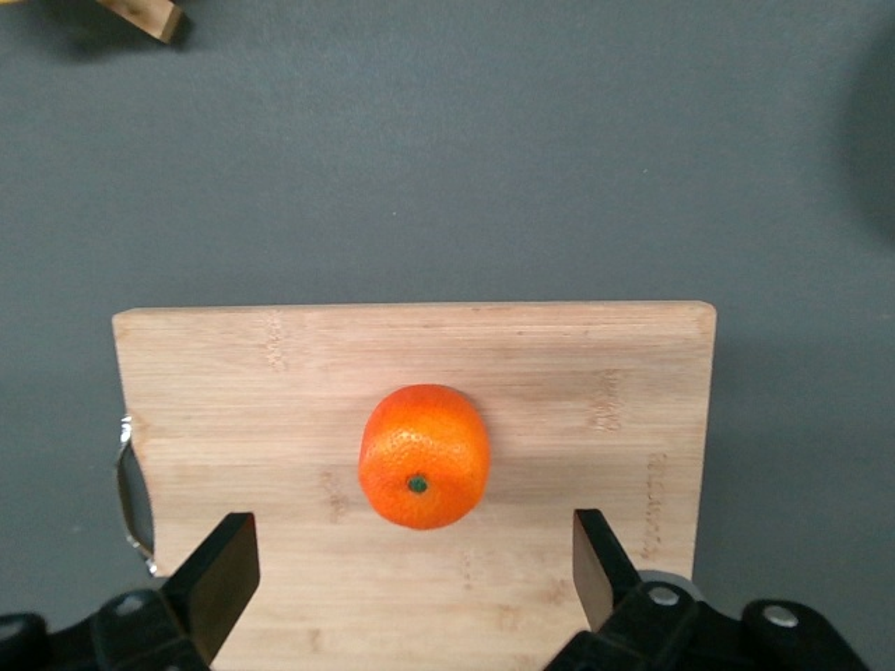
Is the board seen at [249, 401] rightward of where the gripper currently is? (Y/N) N
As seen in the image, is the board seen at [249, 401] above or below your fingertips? The board seen at [249, 401] appears above the fingertips in the image.
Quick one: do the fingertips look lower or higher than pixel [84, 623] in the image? In the image, the fingertips appear higher than pixel [84, 623].
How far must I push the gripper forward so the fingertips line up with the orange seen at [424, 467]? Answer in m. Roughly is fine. Approx. 0.09 m.
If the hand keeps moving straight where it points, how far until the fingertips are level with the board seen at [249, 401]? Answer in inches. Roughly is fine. Close to 6 in.
